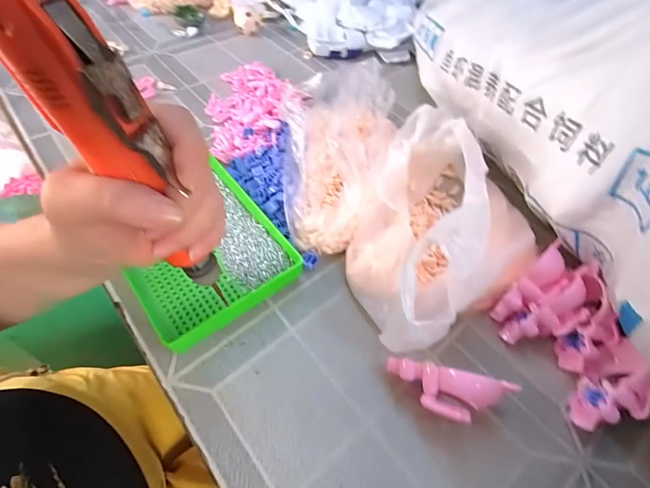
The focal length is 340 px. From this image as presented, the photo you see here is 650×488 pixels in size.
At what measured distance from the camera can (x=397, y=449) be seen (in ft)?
0.924

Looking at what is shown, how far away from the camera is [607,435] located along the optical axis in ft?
0.977

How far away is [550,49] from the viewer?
33.0cm

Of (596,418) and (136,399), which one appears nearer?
(596,418)

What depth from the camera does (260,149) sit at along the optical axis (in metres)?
0.446

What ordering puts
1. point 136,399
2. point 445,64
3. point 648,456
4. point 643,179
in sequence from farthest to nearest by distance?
point 445,64 → point 136,399 → point 648,456 → point 643,179

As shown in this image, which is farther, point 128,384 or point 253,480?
point 128,384

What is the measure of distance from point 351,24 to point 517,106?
0.418 meters

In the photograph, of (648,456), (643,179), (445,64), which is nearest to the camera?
(643,179)

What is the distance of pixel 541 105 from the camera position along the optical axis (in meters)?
0.333

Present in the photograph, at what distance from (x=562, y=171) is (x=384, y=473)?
1.045ft

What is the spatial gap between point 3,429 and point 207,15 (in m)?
0.740

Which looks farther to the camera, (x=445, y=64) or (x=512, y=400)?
(x=445, y=64)

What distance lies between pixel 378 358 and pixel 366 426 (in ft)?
0.196

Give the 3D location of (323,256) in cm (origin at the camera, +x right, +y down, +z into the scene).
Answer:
(-0.2, 1.4, 38.0)

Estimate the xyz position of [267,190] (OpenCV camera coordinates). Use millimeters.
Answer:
(-69, -65, 407)

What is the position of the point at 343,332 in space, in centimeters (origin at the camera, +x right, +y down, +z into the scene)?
(1.8, 8.9, 33.6)

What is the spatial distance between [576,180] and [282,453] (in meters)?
0.357

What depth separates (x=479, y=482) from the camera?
0.272 meters

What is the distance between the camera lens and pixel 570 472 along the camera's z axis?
0.909ft

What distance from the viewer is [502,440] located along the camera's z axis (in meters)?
0.290

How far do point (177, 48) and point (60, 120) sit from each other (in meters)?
0.629

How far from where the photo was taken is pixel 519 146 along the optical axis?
37.3 cm
